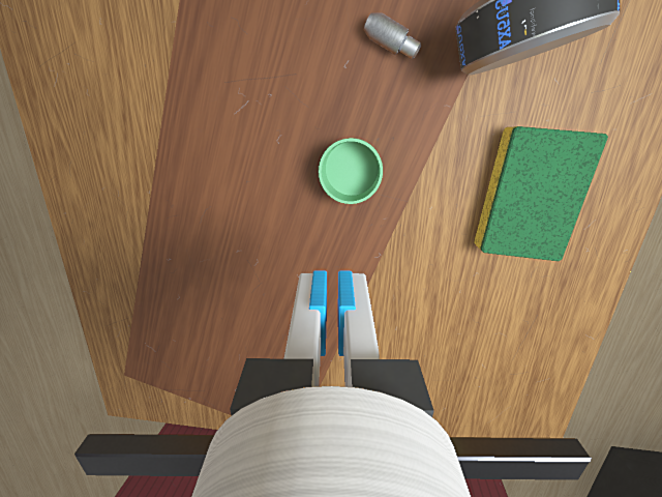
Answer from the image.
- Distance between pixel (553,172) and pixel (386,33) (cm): 17 cm
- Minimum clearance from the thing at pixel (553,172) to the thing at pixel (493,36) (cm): 5 cm
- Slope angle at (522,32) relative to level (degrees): 29 degrees
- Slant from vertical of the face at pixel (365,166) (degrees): 90 degrees
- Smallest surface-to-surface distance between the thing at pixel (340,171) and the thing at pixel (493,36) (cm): 8 cm
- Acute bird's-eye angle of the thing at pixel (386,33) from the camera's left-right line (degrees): 28 degrees
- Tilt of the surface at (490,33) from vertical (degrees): 38 degrees
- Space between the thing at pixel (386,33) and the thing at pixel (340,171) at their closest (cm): 7 cm
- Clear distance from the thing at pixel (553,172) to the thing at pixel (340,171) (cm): 10 cm
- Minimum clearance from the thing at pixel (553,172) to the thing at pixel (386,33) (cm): 9 cm
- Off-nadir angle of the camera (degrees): 21 degrees
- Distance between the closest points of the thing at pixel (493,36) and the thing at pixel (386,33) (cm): 3 cm
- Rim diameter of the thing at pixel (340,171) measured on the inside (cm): 5 cm
